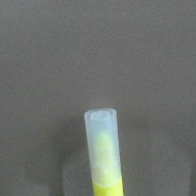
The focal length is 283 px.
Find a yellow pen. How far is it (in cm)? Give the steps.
Location: (105, 166)
Endpoints: (90, 165), (120, 163)
Apparent size = sqrt((120 - 90)^2 + (165 - 163)^2) = 30 px
Actual size ≈ 1.6 cm
Depth = focal length * actual size / apparent size = 283 * 1.6 / 30 = 15.1 cm
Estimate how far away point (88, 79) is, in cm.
14.3
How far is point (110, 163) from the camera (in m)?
0.145
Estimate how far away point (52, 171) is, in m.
0.154
